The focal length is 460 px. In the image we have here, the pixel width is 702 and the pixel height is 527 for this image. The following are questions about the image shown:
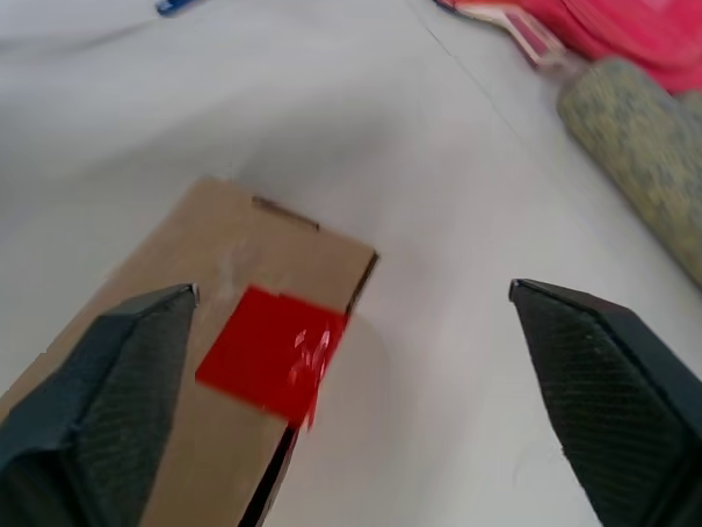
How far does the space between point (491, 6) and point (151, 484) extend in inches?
20.68

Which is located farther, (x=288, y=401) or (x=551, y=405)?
(x=288, y=401)

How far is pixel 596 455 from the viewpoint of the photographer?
0.243 ft

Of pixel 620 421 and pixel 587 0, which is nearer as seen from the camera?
pixel 620 421

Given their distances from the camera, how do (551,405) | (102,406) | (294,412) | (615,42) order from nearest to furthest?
(102,406) → (551,405) → (294,412) → (615,42)

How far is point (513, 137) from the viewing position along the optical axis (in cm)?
36.6

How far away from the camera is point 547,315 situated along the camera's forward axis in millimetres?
88

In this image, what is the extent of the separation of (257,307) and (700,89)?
490mm

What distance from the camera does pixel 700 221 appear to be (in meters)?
0.294

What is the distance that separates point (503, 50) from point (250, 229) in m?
0.358

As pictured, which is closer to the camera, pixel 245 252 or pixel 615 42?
pixel 245 252

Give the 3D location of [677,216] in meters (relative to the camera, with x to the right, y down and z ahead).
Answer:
(0.214, -0.031, 0.304)

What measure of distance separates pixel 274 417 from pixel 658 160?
310mm

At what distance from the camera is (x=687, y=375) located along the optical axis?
6.4 cm

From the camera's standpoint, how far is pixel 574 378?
7.9 cm

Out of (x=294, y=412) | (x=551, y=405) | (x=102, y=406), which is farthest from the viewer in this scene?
(x=294, y=412)

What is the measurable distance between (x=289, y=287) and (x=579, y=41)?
425mm

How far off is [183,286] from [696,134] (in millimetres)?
358

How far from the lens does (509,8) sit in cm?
46.9

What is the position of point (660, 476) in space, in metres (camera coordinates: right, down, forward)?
(0.041, 0.028, 0.062)

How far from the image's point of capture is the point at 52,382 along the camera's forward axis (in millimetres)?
61

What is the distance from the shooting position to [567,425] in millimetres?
82

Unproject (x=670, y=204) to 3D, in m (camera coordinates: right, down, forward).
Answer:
(0.212, -0.039, 0.307)
